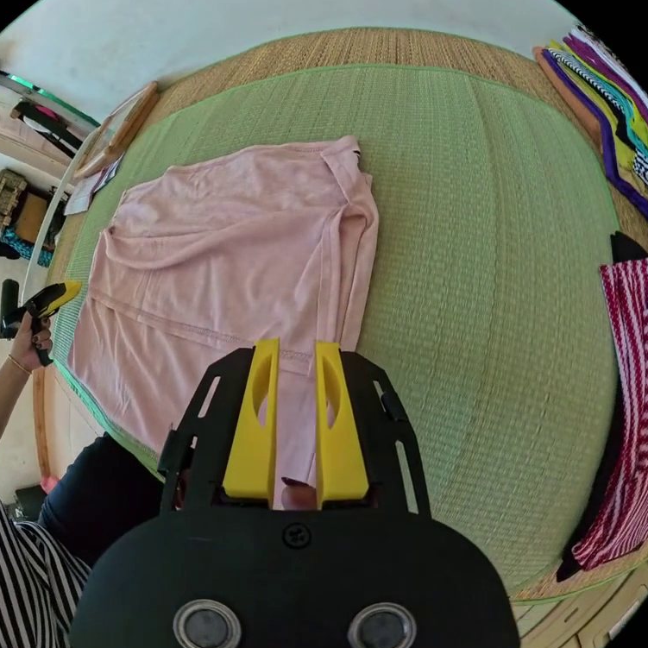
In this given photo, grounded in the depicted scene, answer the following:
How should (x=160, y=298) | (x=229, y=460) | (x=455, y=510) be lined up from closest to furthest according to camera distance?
1. (x=229, y=460)
2. (x=455, y=510)
3. (x=160, y=298)

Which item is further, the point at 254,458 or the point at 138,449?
the point at 138,449

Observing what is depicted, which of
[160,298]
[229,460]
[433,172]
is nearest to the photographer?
[229,460]

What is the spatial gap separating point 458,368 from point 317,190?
22.9 cm

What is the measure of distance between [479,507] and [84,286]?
78.9 cm

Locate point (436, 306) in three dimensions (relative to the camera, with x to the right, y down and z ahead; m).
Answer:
(0.100, -0.017, 0.206)

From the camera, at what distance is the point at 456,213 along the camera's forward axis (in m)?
0.21

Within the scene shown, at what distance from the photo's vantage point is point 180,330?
26.6cm

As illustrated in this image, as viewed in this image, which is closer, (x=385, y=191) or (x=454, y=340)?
(x=454, y=340)

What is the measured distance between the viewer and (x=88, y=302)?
0.34 m

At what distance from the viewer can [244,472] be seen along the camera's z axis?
57 millimetres

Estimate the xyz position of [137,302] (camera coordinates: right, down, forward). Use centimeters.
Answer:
(-28.6, -4.1, 30.4)

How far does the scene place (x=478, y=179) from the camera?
0.21 metres

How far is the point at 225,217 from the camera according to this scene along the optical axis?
11.08 inches

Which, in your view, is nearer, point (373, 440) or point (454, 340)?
point (373, 440)

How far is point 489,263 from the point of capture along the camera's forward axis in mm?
197

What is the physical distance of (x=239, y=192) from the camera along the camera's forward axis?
0.28 m

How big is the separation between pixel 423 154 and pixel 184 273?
330mm

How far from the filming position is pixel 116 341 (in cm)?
30.1

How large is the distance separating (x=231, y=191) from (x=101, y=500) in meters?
0.50

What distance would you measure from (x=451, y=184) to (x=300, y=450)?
31.1 centimetres

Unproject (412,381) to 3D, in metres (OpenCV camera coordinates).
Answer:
(0.077, 0.048, 0.200)
